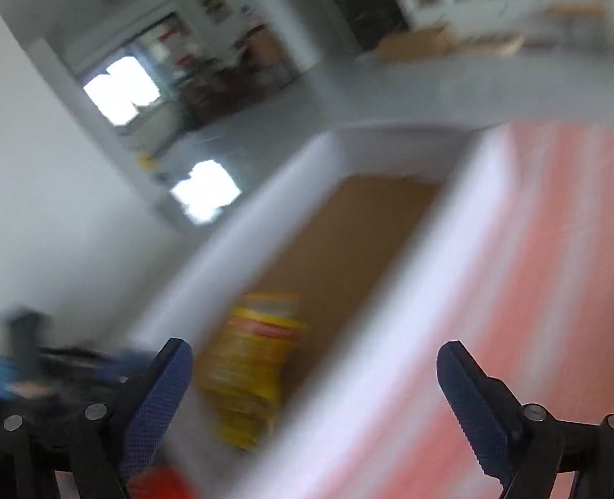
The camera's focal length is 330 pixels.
Operator: How far away does pixel (488, 383) sit from the point where this was shot?
Robot: ~83 millimeters
Operator: Give me the range from the camera to pixel (359, 231).
Robot: ~468 millimeters
Operator: Please tell me the depth of pixel (252, 288) as seen from the camera.
Robot: ~502 millimeters
Operator: Could you estimate how far pixel (433, 157) is from the camera?
Robot: ~412 millimeters
Operator: Estimate depth: pixel (368, 262).
Robot: ~420 millimeters
